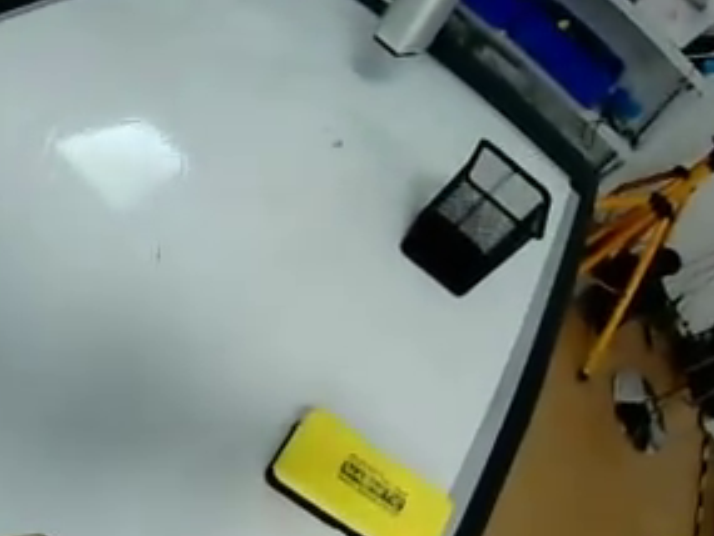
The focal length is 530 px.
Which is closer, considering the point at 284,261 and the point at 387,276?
the point at 284,261

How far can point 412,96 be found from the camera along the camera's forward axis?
2.029ft

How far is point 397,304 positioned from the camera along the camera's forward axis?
0.41m

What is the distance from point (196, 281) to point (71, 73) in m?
0.23

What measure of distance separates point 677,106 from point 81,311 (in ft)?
7.57

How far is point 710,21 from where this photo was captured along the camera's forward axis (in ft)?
4.53

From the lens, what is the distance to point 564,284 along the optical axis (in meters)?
0.56

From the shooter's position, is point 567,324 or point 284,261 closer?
point 284,261

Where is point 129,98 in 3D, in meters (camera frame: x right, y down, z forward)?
(-0.189, -0.145, 0.398)

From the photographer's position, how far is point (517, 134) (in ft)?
2.33

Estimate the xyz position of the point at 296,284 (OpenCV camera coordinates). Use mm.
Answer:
(-43, 11, 375)

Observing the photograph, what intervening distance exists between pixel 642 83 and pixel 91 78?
2253 millimetres

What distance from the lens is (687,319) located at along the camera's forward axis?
2.47m

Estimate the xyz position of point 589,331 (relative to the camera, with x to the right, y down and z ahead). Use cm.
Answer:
(93.7, 24.1, 196.7)

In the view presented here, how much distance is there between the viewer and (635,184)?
2.13m

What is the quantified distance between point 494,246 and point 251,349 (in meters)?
0.20

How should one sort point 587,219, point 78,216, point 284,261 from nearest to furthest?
point 78,216 → point 284,261 → point 587,219

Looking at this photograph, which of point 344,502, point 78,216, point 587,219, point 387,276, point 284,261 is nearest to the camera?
point 344,502

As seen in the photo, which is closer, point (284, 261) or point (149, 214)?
point (149, 214)

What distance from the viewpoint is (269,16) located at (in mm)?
577

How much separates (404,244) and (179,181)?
0.19 m

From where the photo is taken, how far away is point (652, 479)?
5.490ft

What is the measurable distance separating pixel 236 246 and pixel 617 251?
6.275 feet
